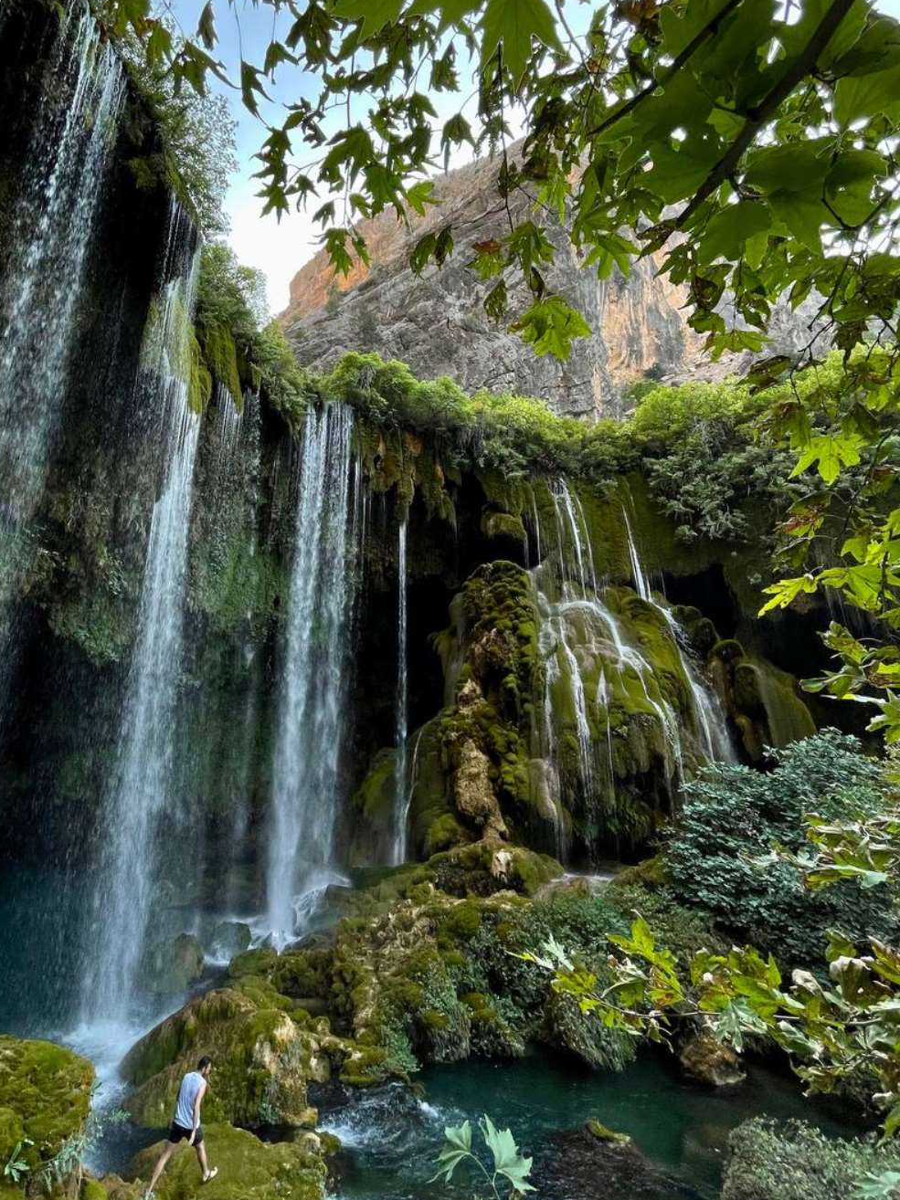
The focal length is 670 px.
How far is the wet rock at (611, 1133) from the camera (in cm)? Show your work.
Opposite edges: (585, 1122), (631, 1144)
True size ≈ 38.8 cm
Apparent size = √((631 − 585)² + (1144 − 1122)²) = 51 px
Depth = focal length × true size ÷ apparent size = 670 × 38.8 ÷ 51 = 509.7 cm
